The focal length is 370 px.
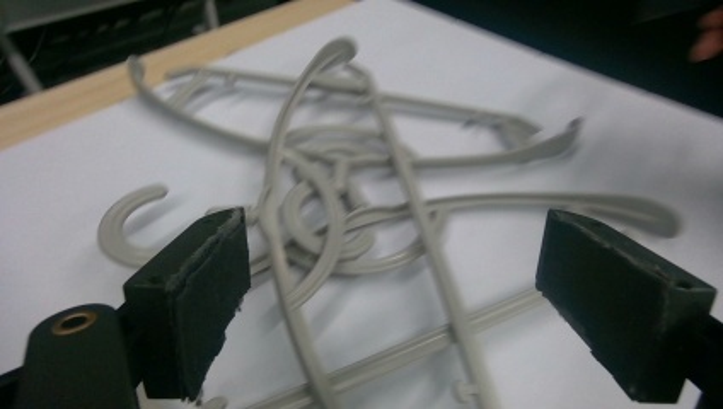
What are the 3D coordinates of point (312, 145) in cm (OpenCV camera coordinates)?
(-4.2, -5.0, 31.6)

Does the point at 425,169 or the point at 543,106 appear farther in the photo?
the point at 543,106

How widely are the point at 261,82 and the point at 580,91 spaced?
349 mm

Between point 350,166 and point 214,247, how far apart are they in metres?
0.228

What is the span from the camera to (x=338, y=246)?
23.2 centimetres

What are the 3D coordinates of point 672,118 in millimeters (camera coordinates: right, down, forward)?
(333, -93, 393)

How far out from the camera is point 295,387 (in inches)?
7.63

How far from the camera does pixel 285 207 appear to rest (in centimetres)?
24.3

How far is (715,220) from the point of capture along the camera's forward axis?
30.1cm

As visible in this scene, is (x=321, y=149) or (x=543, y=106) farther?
(x=543, y=106)

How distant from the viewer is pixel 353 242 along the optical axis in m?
0.243

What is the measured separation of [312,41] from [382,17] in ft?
0.381

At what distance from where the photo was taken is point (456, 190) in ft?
0.982

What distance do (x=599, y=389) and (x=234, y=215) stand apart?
227 mm

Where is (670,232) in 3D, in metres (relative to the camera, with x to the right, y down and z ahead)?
(0.244, 0.022, 0.289)

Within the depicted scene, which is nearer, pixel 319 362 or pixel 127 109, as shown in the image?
pixel 319 362

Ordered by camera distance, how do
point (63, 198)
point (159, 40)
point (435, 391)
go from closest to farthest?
point (435, 391), point (63, 198), point (159, 40)

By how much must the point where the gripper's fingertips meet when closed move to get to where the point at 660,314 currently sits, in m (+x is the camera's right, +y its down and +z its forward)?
(0.043, 0.012, -0.049)

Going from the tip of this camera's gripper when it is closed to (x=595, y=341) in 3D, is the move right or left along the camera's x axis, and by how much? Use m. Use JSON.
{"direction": "right", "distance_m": 0.041}

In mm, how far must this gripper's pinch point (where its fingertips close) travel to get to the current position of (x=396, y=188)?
182

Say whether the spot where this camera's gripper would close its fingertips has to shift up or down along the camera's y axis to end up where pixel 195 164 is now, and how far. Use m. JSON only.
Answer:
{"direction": "up", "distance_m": 0.039}

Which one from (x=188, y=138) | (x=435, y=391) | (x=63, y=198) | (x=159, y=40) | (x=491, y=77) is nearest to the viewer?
(x=435, y=391)

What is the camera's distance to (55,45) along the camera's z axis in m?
1.604

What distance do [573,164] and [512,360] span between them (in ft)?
0.666

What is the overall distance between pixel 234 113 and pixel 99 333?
309 mm

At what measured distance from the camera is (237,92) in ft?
1.173

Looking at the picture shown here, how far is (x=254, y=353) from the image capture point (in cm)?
20.3
